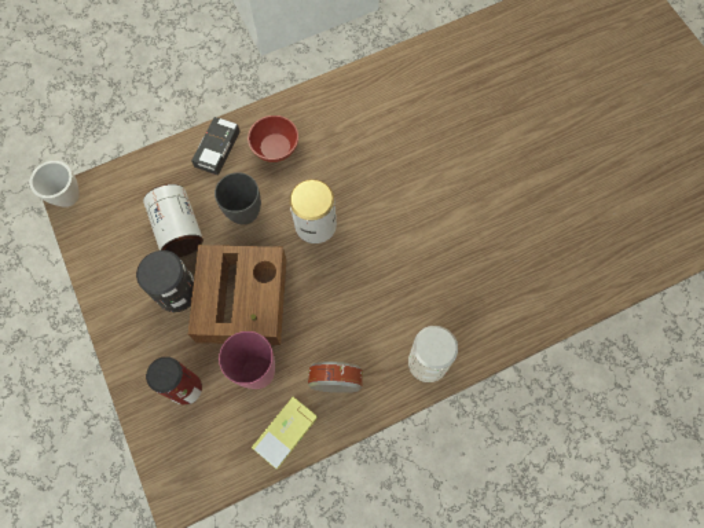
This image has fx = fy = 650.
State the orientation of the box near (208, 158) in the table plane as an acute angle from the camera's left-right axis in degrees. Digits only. 69
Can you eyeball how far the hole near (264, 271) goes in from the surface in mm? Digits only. 38
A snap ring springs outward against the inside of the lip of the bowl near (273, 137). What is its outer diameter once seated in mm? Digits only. 87
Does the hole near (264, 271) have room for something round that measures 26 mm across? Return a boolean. true
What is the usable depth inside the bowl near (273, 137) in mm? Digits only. 34
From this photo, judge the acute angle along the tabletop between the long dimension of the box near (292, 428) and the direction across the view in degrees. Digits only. 52
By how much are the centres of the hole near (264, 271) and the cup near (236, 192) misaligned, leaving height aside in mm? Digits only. 142
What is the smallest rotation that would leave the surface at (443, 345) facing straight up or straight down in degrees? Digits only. 0
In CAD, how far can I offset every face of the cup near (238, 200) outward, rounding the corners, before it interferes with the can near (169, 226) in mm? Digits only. 47
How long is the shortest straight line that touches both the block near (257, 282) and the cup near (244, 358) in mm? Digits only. 12
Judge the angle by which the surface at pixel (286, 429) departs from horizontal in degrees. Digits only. 0
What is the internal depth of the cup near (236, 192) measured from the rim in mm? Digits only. 82
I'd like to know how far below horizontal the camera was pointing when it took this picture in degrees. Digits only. 70
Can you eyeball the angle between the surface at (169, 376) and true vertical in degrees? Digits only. 89
